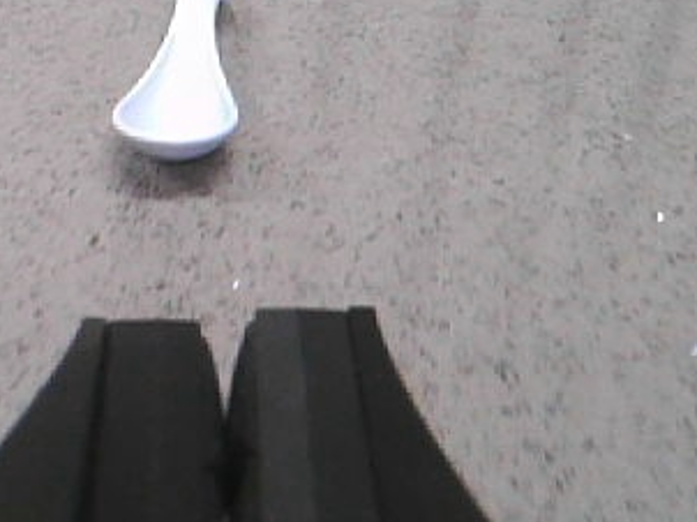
How much distance separates the camera from point (529, 165)? -> The depth is 35.5 cm.
Find the real distance, not the image one, between point (79, 363) and point (17, 65). -> Best guess: 30.1 cm.
How far from the camera would you say point (79, 209) is? -> Point (79, 209) sits about 31.5 cm away.
Give me the direct distance from point (146, 148) to point (529, 165). -> Around 11.8 cm, point to point.
Okay, point (550, 407) versus point (79, 363): which one's closer to the camera? -> It's point (79, 363).
Could you estimate how far point (146, 148) is from the camera? -> About 31.5 cm from the camera.
